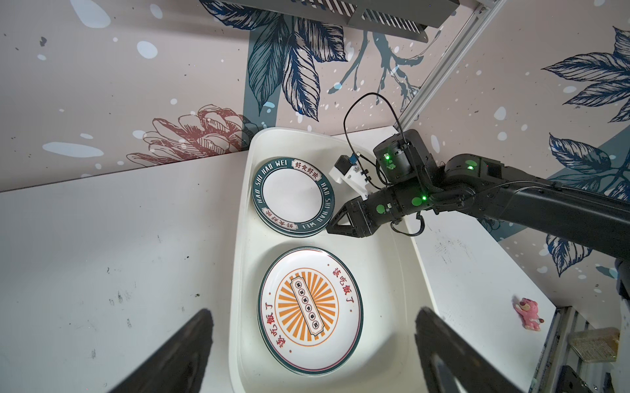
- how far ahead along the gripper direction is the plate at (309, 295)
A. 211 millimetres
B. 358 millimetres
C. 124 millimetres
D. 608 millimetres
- A. 211 millimetres
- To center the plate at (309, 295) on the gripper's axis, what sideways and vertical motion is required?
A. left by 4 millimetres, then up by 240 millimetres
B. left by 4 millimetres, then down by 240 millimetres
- B. left by 4 millimetres, then down by 240 millimetres
